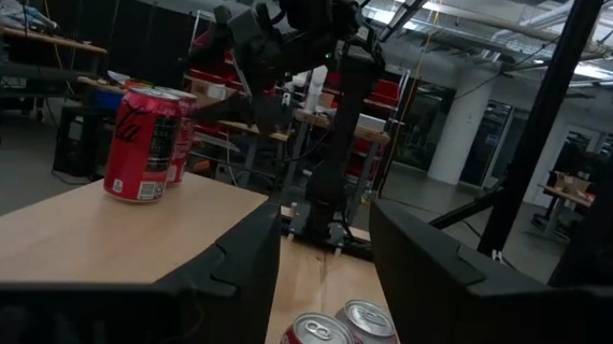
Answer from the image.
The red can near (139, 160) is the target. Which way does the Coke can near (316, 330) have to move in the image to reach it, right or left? left
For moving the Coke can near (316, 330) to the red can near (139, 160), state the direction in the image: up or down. up
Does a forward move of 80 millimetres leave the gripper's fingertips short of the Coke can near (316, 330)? yep
